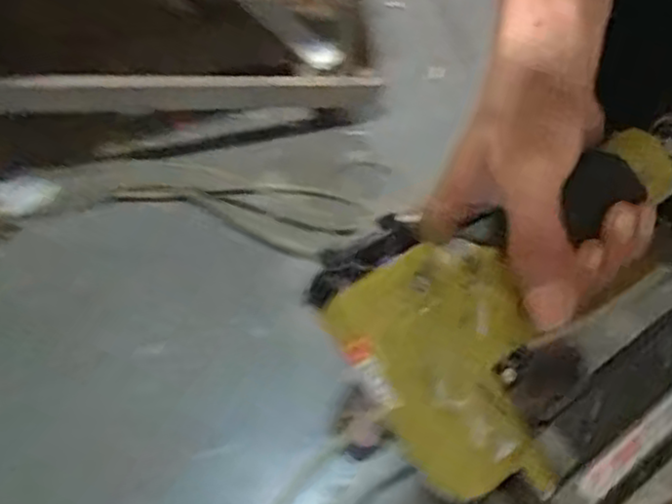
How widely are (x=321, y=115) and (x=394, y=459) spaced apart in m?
0.653

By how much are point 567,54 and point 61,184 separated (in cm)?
128.2

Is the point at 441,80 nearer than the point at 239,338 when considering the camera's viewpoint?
No

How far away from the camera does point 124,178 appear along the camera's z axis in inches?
56.76

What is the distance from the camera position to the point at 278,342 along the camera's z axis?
4.329 feet

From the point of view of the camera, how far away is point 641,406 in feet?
0.964

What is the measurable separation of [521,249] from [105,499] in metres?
1.035

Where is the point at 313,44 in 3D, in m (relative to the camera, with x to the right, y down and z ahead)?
(-0.038, -0.354, 1.272)

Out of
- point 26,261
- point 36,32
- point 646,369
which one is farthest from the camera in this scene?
point 26,261

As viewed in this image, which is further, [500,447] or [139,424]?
[139,424]

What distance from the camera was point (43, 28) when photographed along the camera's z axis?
45.23 inches

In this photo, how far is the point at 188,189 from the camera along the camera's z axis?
141.3 centimetres

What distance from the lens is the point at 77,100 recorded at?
1.189m

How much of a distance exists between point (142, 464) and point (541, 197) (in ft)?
3.402

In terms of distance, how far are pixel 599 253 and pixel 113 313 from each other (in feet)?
3.556

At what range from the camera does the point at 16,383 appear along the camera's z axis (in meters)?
1.176

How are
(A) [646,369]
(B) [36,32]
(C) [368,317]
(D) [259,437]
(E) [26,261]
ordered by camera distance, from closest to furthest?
(C) [368,317], (A) [646,369], (B) [36,32], (D) [259,437], (E) [26,261]

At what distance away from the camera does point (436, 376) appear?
0.266 metres

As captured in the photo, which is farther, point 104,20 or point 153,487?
point 104,20

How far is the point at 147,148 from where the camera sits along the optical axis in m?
1.452

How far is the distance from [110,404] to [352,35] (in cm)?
72.6

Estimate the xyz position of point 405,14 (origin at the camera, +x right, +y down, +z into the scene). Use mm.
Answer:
(143, -490, 1526)

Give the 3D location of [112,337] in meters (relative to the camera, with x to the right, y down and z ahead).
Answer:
(-0.361, 0.138, 1.246)
